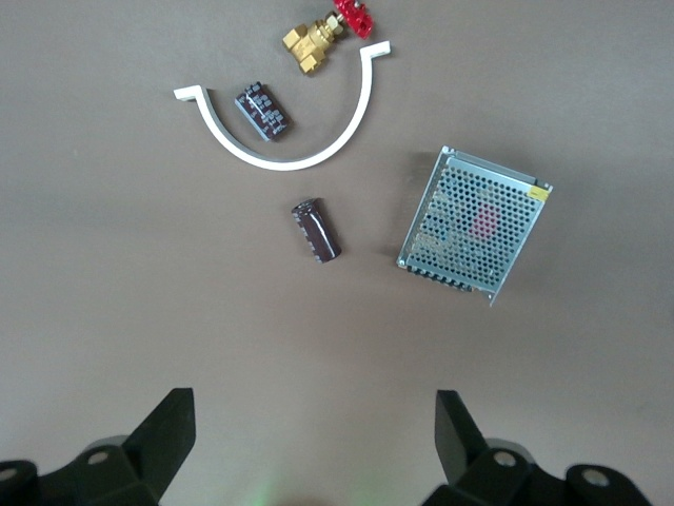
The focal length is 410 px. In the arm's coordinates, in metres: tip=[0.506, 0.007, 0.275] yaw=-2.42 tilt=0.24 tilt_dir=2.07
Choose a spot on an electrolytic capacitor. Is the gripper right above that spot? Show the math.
Electrolytic capacitor: at (316, 231)
Going straight down, the gripper lands at: (344, 230)
Error right in the picture ≈ -0.027 m
Error up in the picture ≈ 0.005 m
Picture right, in the arm's axes = (cos(yaw), sin(yaw)) = (cos(-2.42), sin(-2.42)) = (-0.751, -0.661)
Picture up, in the arm's axes = (-sin(yaw), cos(yaw)) = (0.661, -0.751)
Move = error right × picture right + error up × picture up = -0.027 × (-0.751, -0.661) + 0.005 × (0.661, -0.751) = (0.024, 0.014) m
New position = tip + move = (0.506, 0.007) + (0.024, 0.014) = (0.530, 0.021) m
Distance to move = √(0.024² + 0.014²) = 0.028 m
Lined up (within 0.02 m)? 0.028 ≥ 0.02, so no
